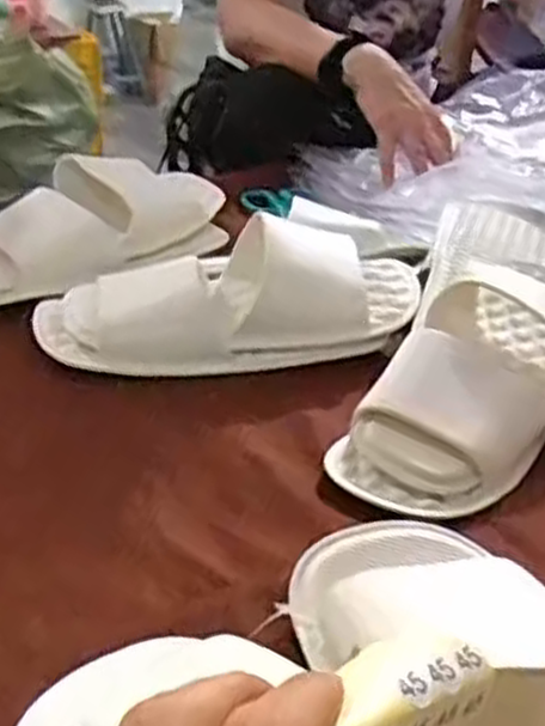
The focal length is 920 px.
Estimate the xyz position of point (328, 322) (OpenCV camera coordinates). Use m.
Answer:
(0.038, -0.027, 0.625)

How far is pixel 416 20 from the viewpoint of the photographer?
1223 millimetres

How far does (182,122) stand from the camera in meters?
1.403

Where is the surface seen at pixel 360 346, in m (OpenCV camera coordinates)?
(0.061, -0.011, 0.637)

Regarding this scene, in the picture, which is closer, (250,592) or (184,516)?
(250,592)

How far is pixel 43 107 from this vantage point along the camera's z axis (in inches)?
80.03

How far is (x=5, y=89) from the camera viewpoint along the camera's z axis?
1.989 metres

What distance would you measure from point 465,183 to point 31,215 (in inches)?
15.32

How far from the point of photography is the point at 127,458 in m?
0.530

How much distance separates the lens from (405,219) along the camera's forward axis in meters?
0.863

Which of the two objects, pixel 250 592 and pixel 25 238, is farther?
pixel 25 238

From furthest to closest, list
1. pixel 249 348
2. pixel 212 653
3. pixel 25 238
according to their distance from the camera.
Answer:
pixel 25 238, pixel 249 348, pixel 212 653

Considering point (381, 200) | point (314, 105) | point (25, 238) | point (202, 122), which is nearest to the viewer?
point (25, 238)

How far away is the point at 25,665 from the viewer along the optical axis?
0.375 meters

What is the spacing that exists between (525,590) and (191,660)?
5.68 inches

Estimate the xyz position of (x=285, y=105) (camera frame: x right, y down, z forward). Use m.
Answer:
(0.016, -0.347, 1.255)

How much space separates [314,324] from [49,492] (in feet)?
0.718

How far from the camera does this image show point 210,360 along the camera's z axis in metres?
0.618

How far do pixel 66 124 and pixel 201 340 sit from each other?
63.64 inches

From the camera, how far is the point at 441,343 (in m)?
0.542

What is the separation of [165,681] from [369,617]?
0.276ft

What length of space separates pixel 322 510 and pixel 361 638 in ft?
0.455

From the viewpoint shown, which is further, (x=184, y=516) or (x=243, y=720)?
(x=184, y=516)
